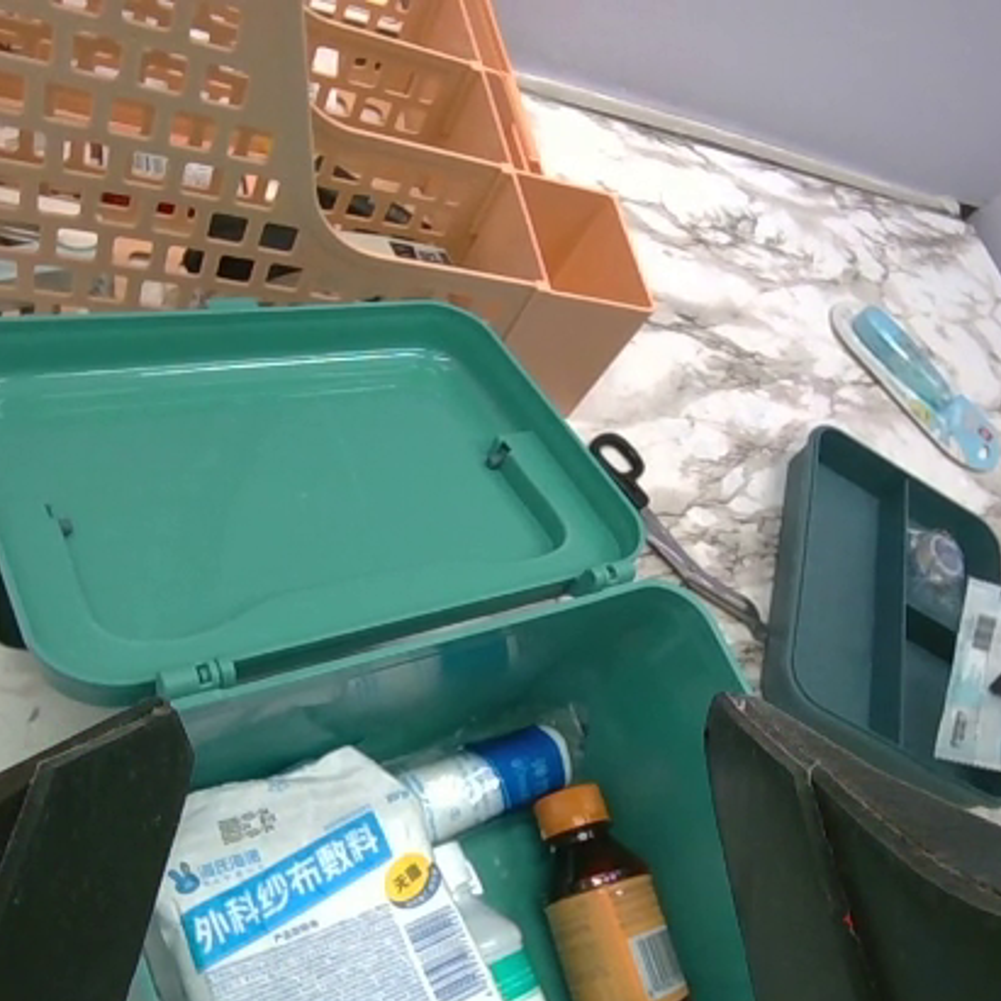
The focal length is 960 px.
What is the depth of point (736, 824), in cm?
13.3
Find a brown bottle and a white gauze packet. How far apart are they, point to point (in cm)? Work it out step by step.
Brown bottle: at (610, 936), depth ≈ 35.5 cm
White gauze packet: at (315, 953), depth ≈ 27.6 cm
Offset across the image ≈ 9.8 cm
Depth offset = 35.5 - 27.6 = 7.9 cm
Straight-line distance = √(offset across the image² + depth offset²) = √(9.8² + 7.9²) = 12.6 cm
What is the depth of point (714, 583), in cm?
52.6
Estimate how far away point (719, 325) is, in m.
0.650
